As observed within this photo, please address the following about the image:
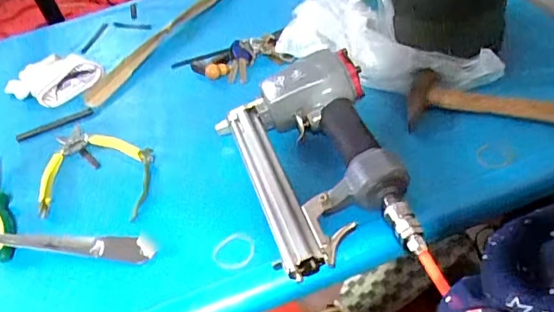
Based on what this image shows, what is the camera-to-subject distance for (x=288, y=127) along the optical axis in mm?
591

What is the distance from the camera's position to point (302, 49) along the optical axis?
2.215ft

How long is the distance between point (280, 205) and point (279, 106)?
0.14 m

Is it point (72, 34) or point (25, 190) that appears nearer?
point (25, 190)

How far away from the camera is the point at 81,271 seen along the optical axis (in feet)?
1.56

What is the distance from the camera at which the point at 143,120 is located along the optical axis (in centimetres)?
63.8

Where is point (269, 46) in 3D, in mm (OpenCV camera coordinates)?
(-10, -153, 703)

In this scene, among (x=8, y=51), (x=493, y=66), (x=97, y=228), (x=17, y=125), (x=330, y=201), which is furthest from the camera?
(x=8, y=51)

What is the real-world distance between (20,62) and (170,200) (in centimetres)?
38.1

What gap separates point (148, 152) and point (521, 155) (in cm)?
40.6

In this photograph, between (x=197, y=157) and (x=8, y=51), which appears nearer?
(x=197, y=157)

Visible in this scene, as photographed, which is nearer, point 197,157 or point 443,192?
point 443,192

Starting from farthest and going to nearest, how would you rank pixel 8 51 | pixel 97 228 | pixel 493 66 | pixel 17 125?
1. pixel 8 51
2. pixel 17 125
3. pixel 493 66
4. pixel 97 228

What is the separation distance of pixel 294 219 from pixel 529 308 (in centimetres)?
22.9

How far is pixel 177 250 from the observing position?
1.643 feet

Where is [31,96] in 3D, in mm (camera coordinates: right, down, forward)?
(-336, -81, 693)

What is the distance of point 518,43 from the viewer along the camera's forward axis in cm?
60.4

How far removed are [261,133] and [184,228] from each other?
132 millimetres

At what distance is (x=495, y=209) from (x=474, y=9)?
22.8cm

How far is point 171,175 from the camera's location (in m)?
0.57

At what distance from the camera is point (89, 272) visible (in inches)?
18.62

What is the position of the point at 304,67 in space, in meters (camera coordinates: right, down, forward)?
(0.030, -0.097, 0.557)

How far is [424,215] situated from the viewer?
49.5cm
